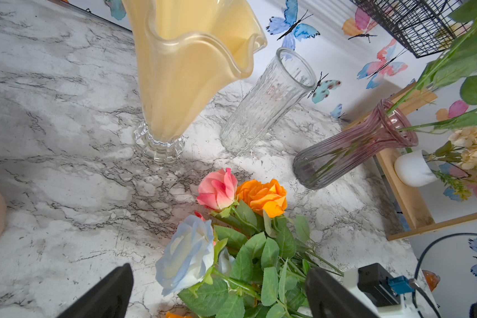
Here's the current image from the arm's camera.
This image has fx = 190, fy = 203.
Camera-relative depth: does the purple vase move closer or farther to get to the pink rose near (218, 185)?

Closer.

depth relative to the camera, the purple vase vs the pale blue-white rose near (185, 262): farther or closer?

Farther.

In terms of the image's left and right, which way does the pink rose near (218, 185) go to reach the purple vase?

Right.

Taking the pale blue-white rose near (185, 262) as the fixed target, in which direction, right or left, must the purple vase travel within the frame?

Left.

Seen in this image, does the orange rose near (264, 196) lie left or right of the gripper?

Right.

